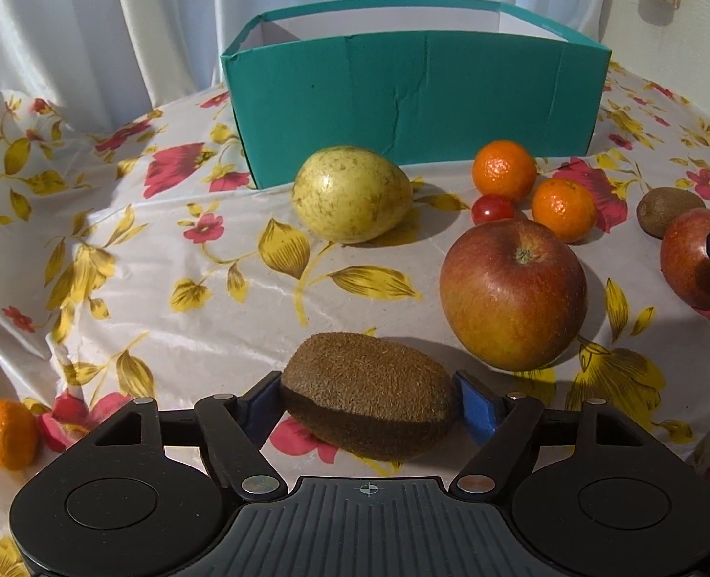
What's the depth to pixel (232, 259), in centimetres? 22.3
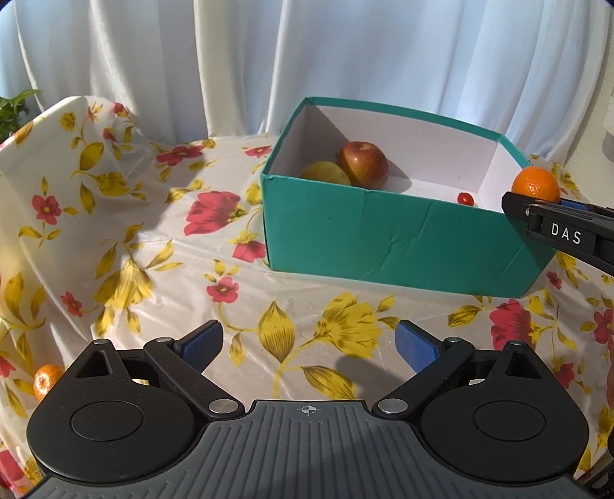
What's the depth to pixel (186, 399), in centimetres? 6.4
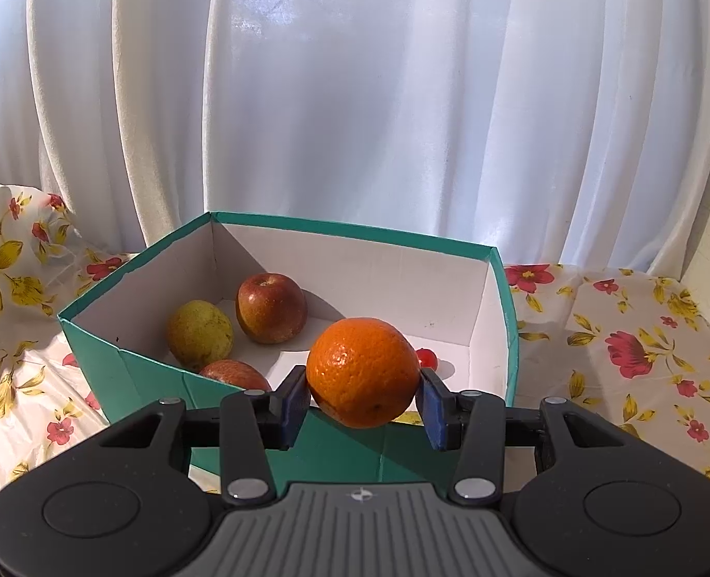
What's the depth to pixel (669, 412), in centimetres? 27.4
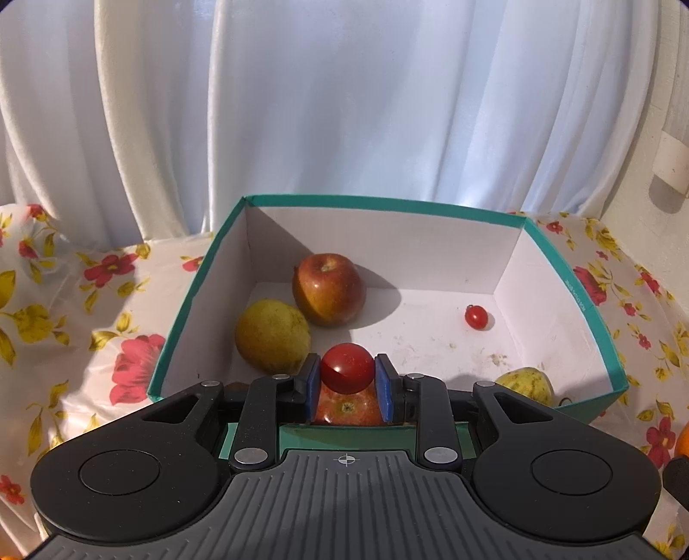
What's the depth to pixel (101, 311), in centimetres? 30.0
